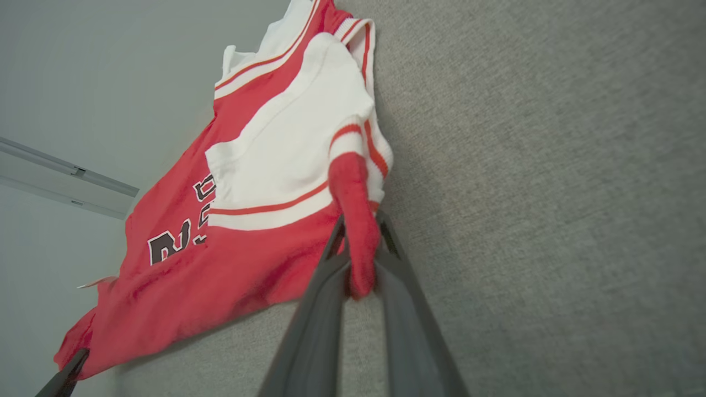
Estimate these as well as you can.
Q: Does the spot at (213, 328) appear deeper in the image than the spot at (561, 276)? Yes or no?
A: Yes.
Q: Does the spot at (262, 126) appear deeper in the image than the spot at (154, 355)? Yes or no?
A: No.
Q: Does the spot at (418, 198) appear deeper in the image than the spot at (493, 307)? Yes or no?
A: Yes.
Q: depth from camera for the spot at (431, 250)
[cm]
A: 10.7
